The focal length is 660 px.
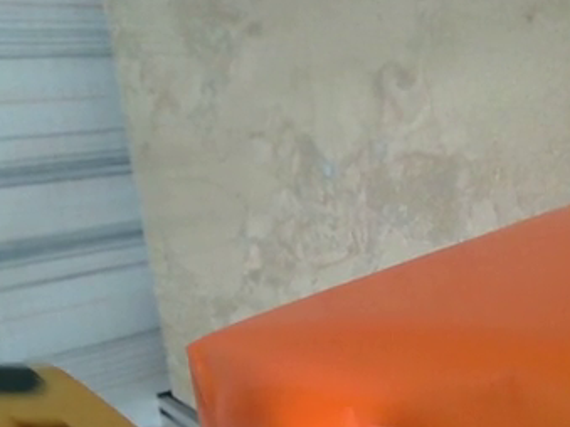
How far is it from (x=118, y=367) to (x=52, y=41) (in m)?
0.33

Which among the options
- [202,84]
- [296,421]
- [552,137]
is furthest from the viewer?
[202,84]

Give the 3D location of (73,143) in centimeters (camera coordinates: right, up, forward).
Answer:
(-20.2, 6.6, 68.0)

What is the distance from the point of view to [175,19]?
51.0cm

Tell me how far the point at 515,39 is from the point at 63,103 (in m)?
0.53

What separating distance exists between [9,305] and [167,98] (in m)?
0.27

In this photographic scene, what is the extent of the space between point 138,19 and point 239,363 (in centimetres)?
49.9

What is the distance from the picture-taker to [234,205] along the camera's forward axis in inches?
18.70

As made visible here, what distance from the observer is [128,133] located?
647 mm

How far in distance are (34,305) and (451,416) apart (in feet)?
2.12

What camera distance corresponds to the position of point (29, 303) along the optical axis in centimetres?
66.4

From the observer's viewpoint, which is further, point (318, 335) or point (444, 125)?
point (444, 125)

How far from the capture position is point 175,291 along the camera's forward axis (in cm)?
61.5

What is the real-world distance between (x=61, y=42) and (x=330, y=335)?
624 millimetres

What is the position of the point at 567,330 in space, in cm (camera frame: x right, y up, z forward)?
(3.9, -1.6, 8.7)

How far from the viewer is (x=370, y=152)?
1.087 feet

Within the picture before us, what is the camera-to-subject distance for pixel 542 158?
24.0 centimetres

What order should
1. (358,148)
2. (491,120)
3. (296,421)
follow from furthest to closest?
(358,148) > (491,120) > (296,421)

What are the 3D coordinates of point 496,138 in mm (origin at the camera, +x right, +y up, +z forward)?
(84, 30, 258)

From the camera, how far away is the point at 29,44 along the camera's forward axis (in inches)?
26.05

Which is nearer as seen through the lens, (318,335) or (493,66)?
(318,335)

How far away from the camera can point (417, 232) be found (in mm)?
308

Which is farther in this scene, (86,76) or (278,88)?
(86,76)
